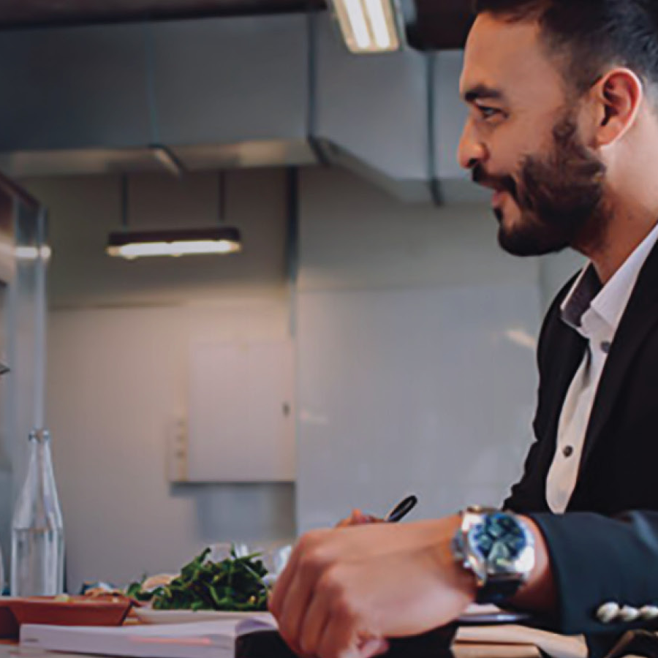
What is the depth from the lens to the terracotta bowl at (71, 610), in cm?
146.8
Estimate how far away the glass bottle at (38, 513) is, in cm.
225.8
